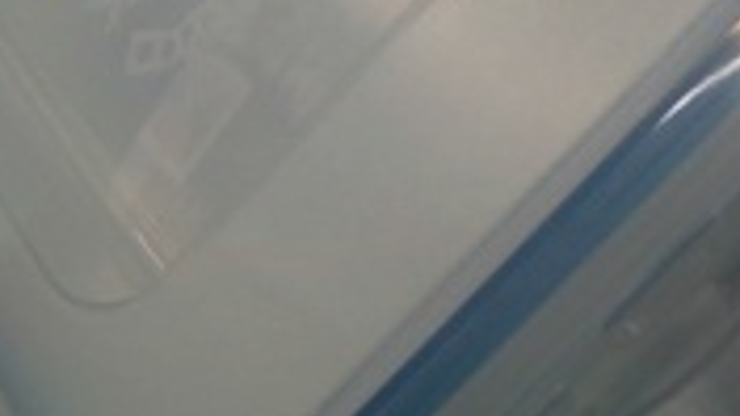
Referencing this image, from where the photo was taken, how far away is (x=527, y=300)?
74 millimetres

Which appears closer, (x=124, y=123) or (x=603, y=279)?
(x=603, y=279)

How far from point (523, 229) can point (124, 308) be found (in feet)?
0.131

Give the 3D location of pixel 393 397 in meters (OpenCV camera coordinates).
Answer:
(0.002, 0.015, 0.076)

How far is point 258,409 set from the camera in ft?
0.265

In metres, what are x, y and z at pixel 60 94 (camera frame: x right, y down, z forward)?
(-0.035, -0.013, 0.100)

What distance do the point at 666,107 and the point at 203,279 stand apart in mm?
44

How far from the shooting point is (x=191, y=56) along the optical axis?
9.4 cm

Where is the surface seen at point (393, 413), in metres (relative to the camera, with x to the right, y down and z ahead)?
(0.002, 0.016, 0.076)

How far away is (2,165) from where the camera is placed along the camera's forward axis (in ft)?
0.332

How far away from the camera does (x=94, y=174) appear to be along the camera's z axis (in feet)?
0.313

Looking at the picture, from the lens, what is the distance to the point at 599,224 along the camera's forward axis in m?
0.074

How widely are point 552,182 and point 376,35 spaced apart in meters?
0.023

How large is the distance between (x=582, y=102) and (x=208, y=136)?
0.036 metres

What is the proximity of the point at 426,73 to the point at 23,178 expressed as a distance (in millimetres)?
47

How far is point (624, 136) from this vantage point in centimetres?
7.5

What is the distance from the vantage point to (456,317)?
0.076m

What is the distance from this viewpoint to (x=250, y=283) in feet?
0.278
